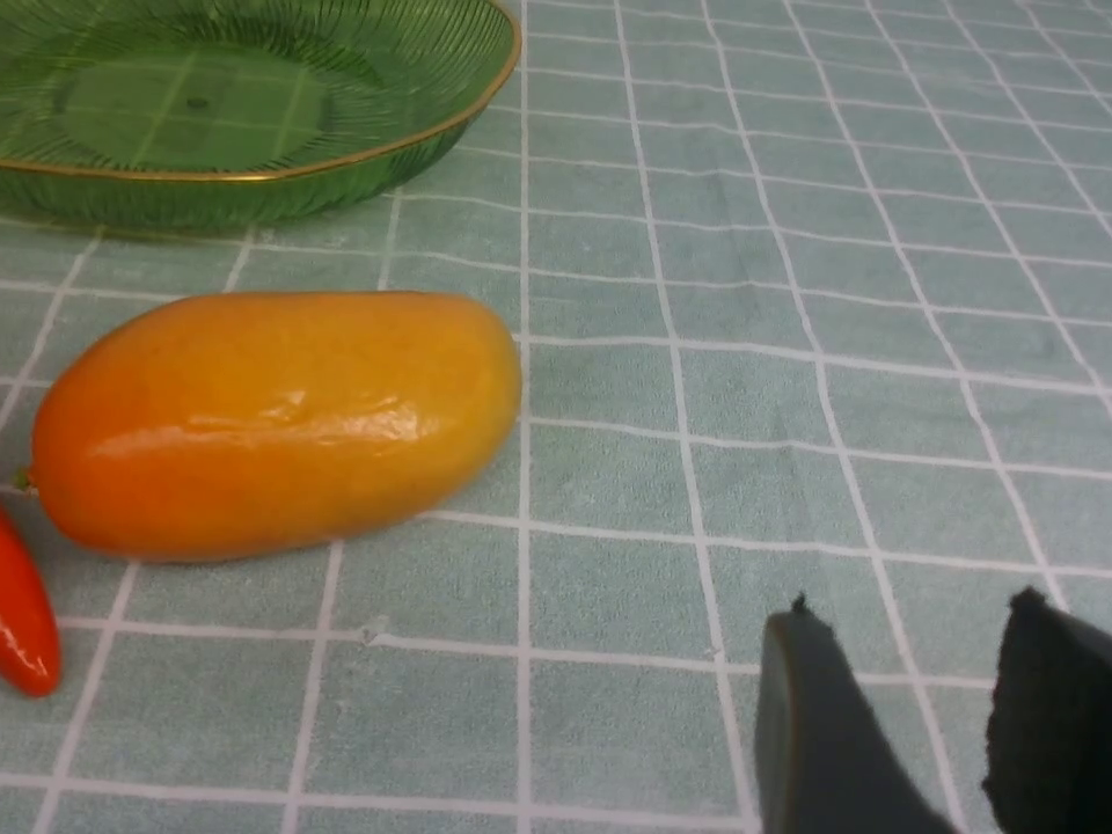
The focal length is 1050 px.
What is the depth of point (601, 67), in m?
0.49
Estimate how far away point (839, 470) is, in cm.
30.7
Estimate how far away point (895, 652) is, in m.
0.26
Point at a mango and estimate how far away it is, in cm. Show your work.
Location: (265, 421)
Opposite edges: (33, 431), (513, 421)
Apparent span = sqrt((513 - 33)^2 + (431 - 421)^2) = 480 px
Physical span: about 11.2 cm
Distance = focal length * physical span / apparent span = 1050 * 11.2 / 480 = 24.5 cm
